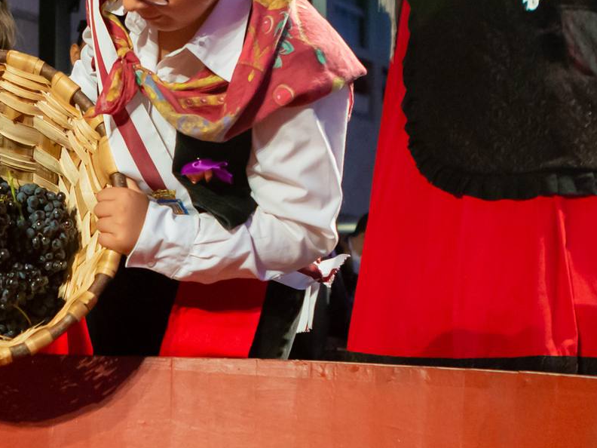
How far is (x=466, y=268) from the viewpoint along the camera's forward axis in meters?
1.22

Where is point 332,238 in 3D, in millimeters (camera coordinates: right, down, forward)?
(31, 16, 1032)

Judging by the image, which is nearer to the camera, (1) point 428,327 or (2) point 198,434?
(2) point 198,434

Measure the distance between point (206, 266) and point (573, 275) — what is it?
0.45 metres

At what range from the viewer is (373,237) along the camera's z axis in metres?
1.32

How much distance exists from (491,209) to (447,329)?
15 cm

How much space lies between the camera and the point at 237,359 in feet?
2.89

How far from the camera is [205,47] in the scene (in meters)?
1.03

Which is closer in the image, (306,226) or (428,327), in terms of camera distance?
(306,226)

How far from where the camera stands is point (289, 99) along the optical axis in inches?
38.3

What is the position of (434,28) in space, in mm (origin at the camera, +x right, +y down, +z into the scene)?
(167, -252, 1330)

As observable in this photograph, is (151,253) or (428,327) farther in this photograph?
(428,327)

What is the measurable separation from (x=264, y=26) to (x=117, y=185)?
252 mm

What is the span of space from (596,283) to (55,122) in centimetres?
63

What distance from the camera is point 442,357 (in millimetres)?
1229

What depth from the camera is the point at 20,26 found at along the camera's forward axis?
260 inches

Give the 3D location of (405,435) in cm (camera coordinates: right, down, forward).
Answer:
(9, 18, 83)

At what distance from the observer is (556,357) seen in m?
1.17

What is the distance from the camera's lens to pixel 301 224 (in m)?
1.00

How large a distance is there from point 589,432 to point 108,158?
1.51 ft

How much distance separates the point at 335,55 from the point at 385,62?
9.47 meters
